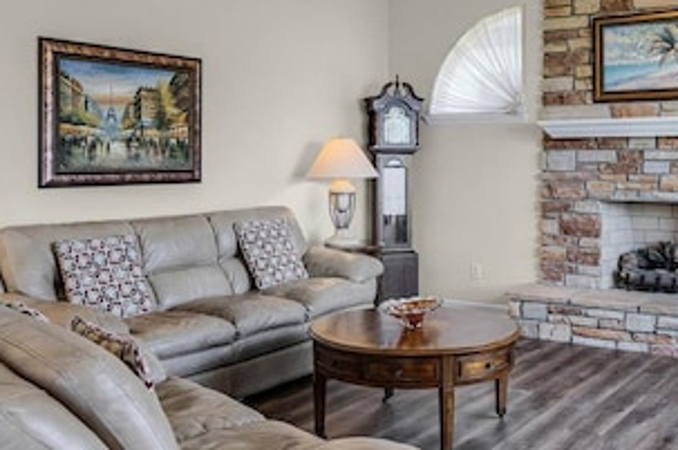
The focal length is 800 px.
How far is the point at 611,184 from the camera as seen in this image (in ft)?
18.7

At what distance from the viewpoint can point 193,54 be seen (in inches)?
205

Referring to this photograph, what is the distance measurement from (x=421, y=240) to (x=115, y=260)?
3049 mm

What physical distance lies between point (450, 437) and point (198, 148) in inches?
105

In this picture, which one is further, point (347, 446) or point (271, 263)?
point (271, 263)

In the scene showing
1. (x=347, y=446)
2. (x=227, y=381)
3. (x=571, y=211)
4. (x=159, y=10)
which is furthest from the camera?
(x=571, y=211)

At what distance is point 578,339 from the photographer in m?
5.45

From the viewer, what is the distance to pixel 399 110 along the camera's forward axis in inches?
250

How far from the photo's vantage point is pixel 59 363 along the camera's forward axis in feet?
5.53

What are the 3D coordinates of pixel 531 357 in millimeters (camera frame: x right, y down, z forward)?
(1248, 848, 5132)

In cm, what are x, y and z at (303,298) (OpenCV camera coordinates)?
(-19, 41, 465)

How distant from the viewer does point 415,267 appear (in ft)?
20.1

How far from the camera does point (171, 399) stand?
9.64 feet

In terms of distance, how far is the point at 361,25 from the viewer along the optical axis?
653 centimetres

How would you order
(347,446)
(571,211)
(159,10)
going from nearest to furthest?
(347,446) → (159,10) → (571,211)

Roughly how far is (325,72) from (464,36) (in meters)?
1.19

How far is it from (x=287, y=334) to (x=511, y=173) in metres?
2.59

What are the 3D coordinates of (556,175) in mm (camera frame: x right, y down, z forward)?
(1672, -378, 5991)

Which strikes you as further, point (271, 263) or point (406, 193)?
point (406, 193)

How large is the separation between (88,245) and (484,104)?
133 inches

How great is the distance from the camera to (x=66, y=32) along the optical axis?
4.52 metres

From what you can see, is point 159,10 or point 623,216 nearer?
point 159,10

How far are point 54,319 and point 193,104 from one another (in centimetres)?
203
